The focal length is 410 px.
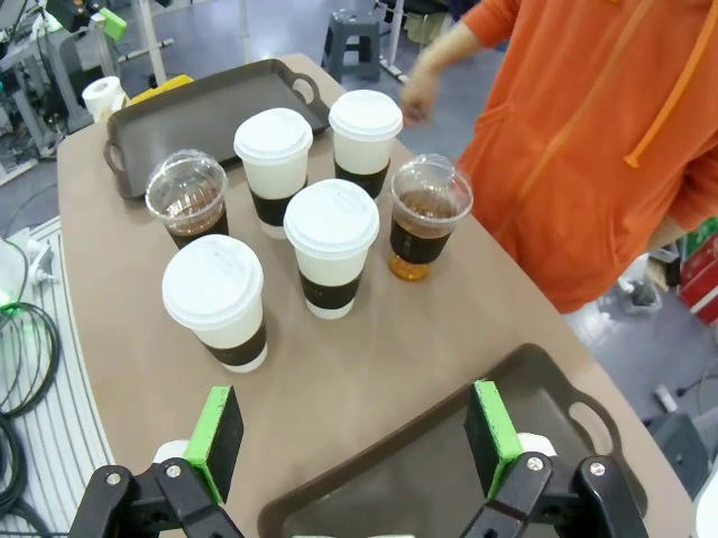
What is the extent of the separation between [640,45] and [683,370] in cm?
188.5

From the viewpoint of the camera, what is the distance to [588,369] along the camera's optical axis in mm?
488

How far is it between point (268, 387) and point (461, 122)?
2.17 m

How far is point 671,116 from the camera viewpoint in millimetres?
349

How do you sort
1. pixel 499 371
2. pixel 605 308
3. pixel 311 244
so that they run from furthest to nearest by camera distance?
pixel 605 308
pixel 499 371
pixel 311 244

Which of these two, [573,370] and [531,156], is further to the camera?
[531,156]

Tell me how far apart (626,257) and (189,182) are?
62.8 cm

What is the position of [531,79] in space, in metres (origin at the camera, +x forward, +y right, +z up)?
(0.500, 0.246, 0.290)

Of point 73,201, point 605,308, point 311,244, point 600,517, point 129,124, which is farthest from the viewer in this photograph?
point 605,308

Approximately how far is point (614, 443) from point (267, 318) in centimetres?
46.4

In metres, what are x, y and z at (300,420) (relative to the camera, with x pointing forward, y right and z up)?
(0.431, -0.067, -0.156)

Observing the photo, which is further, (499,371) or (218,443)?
(499,371)

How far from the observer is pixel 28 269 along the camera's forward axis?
0.63 meters

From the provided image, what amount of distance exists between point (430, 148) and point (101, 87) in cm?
168.8

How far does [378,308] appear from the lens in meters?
0.51

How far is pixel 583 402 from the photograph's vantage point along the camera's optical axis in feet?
1.42

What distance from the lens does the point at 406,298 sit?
525 millimetres

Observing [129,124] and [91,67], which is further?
[91,67]

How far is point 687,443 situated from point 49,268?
5.901 ft

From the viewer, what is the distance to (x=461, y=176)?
0.41 metres

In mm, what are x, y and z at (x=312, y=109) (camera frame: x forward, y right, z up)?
(717, -90, 322)

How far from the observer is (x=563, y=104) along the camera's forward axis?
0.47m

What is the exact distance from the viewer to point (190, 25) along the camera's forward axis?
9.362 feet
